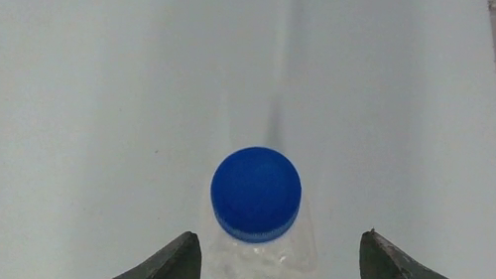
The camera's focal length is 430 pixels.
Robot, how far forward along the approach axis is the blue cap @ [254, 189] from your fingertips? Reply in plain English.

Moving straight along its axis, the tool tip reaches the level of the blue cap @ [254, 189] after 7mm.

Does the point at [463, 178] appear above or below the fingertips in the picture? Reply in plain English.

In the picture, the point at [463, 178] is above the fingertips.

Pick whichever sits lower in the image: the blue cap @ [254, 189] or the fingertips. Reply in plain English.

The fingertips are lower in the image.

